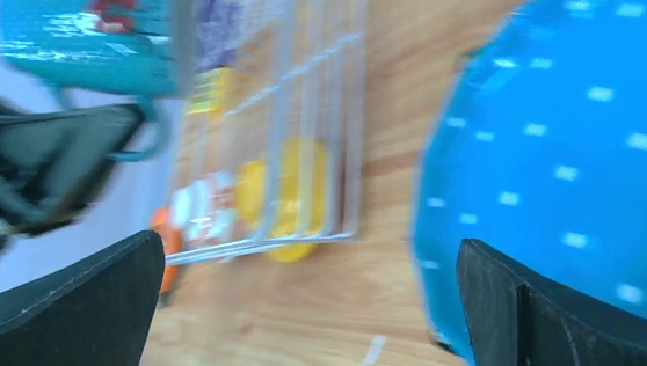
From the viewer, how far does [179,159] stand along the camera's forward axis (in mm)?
875

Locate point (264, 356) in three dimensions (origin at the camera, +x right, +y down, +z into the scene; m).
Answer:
(-0.061, 0.182, 0.522)

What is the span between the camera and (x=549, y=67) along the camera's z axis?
25.0 centimetres

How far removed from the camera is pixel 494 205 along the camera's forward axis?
256 millimetres

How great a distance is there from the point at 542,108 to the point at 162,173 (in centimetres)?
78.3

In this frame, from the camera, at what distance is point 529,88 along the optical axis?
258 millimetres

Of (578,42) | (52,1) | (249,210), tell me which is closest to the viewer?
(578,42)

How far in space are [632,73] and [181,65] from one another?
229 millimetres

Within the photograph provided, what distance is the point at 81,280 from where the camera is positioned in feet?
0.34

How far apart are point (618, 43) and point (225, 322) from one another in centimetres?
51.8

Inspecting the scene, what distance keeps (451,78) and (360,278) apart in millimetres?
183

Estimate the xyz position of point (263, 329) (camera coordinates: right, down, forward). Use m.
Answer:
(-0.064, 0.157, 0.533)

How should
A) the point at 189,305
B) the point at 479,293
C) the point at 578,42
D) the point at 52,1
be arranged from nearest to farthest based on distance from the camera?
the point at 479,293 → the point at 578,42 → the point at 52,1 → the point at 189,305

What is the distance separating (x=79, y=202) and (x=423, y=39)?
300 mm

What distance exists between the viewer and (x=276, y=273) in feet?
1.76

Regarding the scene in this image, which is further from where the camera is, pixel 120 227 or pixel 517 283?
pixel 120 227

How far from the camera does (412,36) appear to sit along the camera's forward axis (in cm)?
44.2

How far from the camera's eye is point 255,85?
684 millimetres

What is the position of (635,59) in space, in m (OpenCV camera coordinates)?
(0.133, -0.052, 0.208)

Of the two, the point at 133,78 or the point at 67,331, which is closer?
the point at 67,331

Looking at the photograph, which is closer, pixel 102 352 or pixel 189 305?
pixel 102 352

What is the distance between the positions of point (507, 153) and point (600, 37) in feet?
0.23

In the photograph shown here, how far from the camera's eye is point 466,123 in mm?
291
